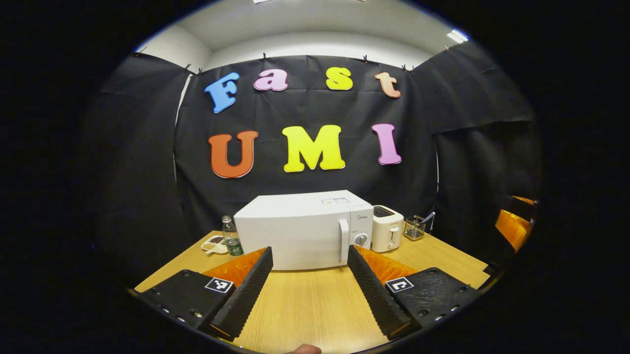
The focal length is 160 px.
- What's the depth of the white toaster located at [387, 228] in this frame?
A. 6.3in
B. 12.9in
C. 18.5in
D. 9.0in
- C
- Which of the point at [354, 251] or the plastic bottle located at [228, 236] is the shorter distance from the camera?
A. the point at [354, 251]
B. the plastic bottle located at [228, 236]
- A
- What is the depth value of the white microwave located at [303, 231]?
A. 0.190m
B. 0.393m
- B
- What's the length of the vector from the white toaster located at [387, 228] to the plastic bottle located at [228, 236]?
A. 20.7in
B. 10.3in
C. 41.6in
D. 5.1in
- A
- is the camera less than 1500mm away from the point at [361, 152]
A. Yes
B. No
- A
